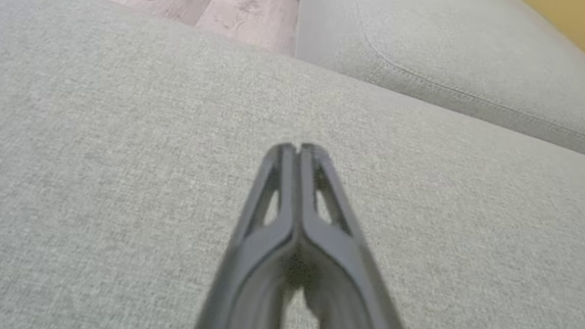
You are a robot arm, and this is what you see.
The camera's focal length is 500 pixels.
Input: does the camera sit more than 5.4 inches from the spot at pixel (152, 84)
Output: Yes.
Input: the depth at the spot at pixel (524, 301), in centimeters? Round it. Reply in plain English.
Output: From where the picture was taken, the spot at pixel (524, 301) is about 25 centimeters away.
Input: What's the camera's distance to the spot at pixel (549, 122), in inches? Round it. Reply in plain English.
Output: Looking through the camera, the spot at pixel (549, 122) is about 25 inches away.
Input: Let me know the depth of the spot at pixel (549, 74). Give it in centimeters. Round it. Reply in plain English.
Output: The camera sees the spot at pixel (549, 74) at a depth of 70 centimeters.
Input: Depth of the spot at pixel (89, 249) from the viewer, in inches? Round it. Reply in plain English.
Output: The distance between the lens and the spot at pixel (89, 249) is 7 inches.
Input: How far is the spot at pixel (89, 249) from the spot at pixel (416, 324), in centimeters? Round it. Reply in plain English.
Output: The distance separating the spot at pixel (89, 249) and the spot at pixel (416, 324) is roughly 13 centimeters.
